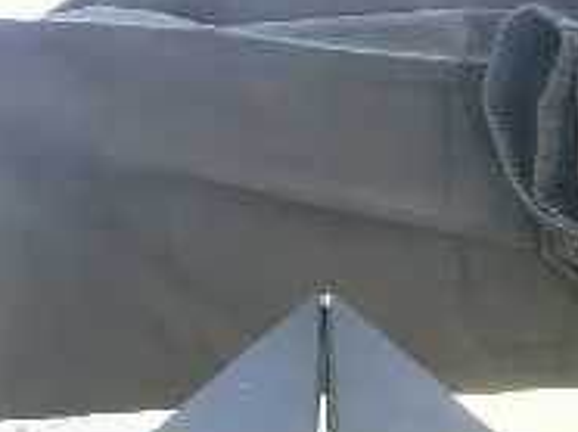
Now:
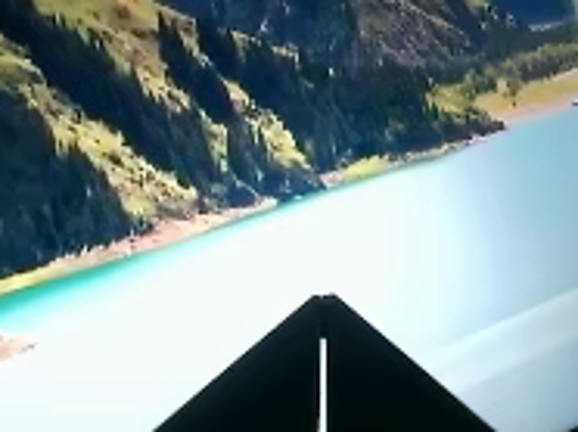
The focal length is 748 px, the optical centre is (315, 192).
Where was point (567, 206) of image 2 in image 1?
out of view
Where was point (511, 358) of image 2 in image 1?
out of view
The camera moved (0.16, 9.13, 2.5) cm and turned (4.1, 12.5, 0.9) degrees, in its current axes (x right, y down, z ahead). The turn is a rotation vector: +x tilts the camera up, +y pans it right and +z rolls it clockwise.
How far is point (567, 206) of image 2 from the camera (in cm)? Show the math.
Match in image 1: out of view, so can't triangulate
Depth ~ 36.8 cm
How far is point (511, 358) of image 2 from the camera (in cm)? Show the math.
Match in image 1: out of view, so can't triangulate
Depth ~ 36.0 cm
